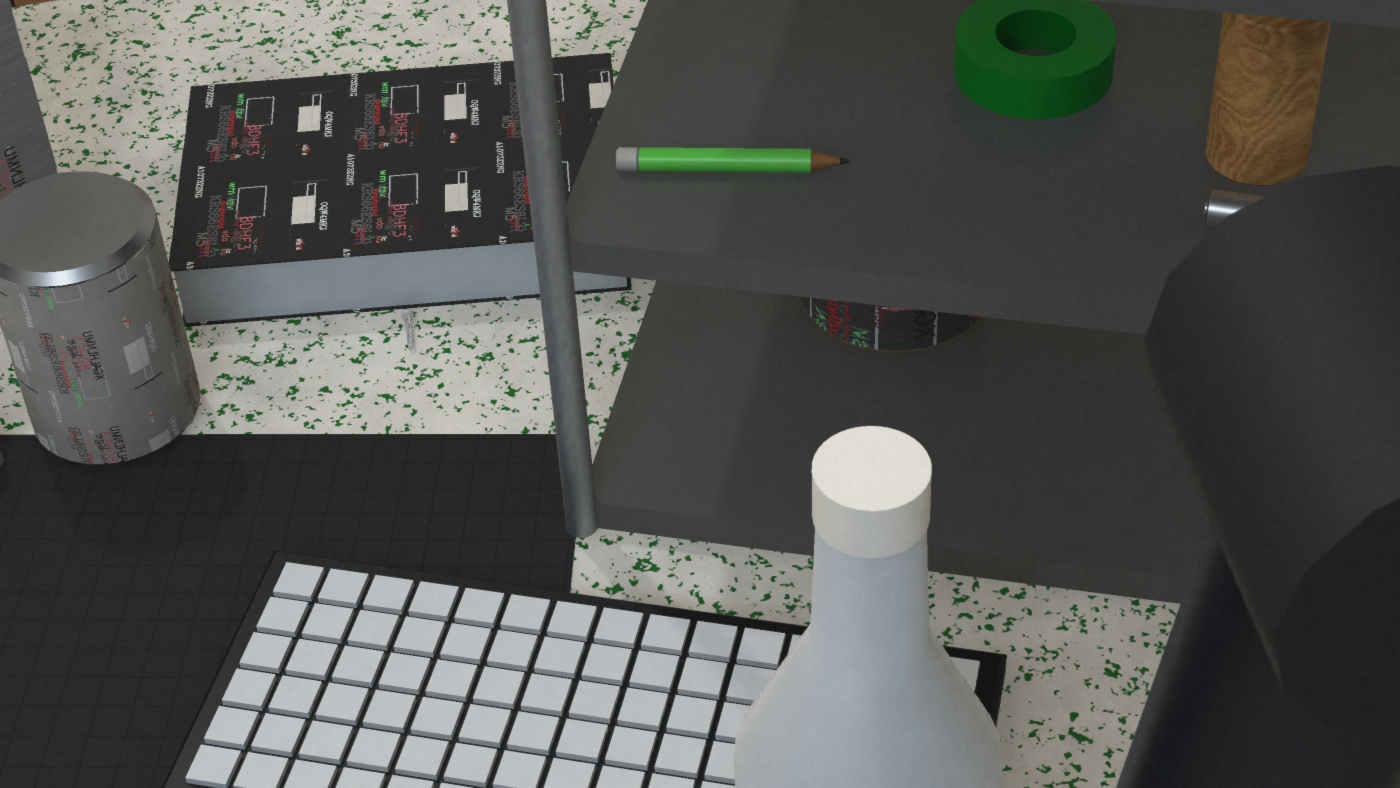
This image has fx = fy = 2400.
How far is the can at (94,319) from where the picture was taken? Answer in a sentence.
The can at (94,319) sits 38.7 inches from the camera.

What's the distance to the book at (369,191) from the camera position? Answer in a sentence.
In this image, the depth of the book at (369,191) is roughly 44.1 inches.

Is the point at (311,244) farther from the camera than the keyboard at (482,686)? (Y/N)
Y

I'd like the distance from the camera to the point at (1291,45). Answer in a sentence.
The estimated depth of the point at (1291,45) from the camera is 33.8 inches.

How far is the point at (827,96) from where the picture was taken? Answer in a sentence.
Along the camera's viewing axis, the point at (827,96) is 37.6 inches out.

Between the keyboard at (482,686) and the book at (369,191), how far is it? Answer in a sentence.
The vector from the book at (369,191) to the keyboard at (482,686) has a length of 11.7 inches.

